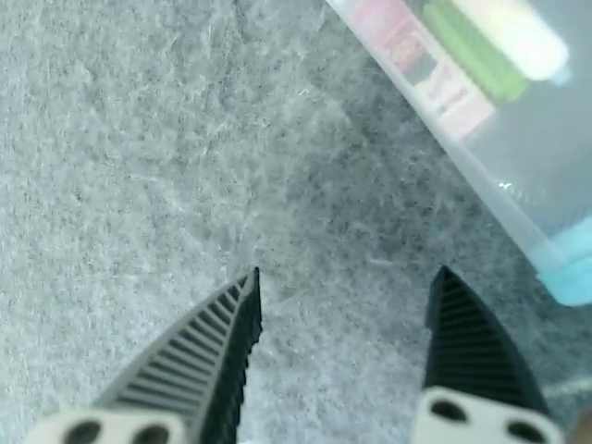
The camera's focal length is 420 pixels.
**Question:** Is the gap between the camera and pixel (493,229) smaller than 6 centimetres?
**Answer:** No

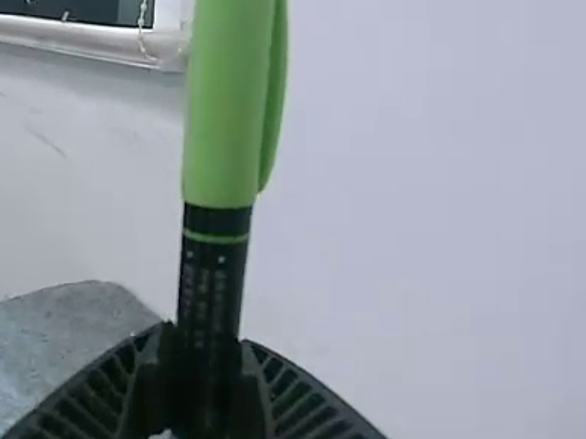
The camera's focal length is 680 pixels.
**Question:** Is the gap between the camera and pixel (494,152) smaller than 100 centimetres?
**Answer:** Yes

